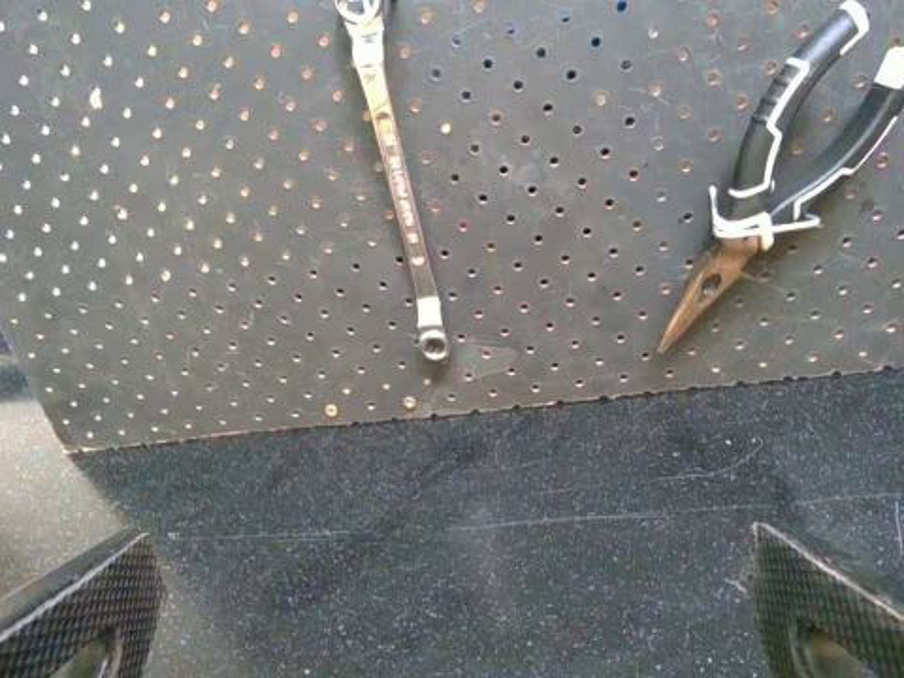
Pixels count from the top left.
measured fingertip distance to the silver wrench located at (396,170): 0.25 meters
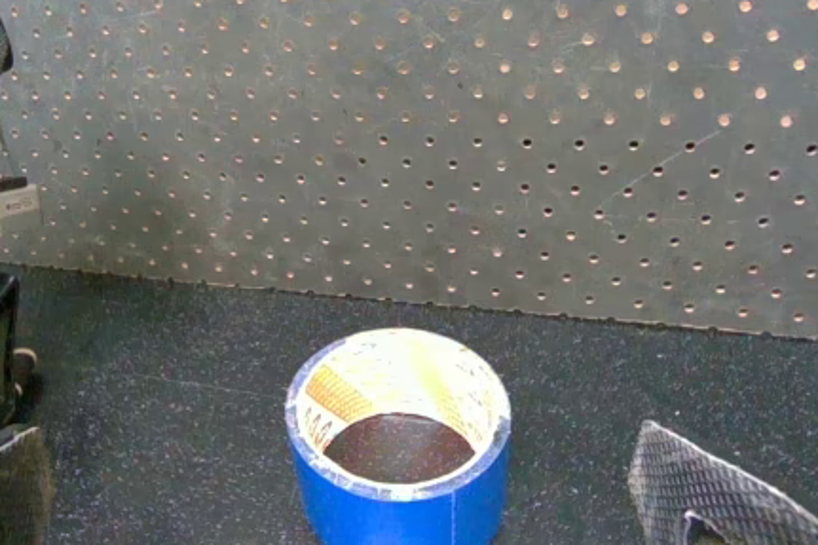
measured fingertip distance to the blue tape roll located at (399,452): 0.20 meters
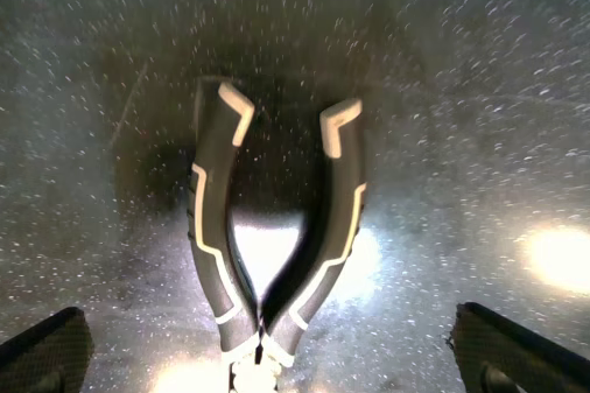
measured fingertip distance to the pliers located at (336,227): 0.04 meters
